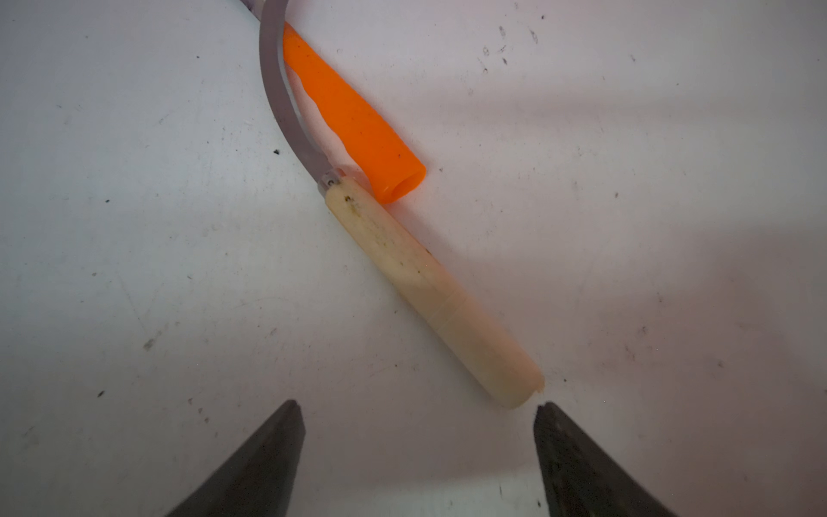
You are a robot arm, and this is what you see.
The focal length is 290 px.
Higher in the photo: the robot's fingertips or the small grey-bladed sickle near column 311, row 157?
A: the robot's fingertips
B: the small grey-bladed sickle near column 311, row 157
B
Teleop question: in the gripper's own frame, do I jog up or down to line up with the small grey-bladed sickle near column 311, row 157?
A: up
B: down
A
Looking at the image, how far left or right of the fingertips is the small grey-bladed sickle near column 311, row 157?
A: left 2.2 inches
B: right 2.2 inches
A
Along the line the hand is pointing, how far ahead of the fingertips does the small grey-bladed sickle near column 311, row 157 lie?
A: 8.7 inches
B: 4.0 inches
B
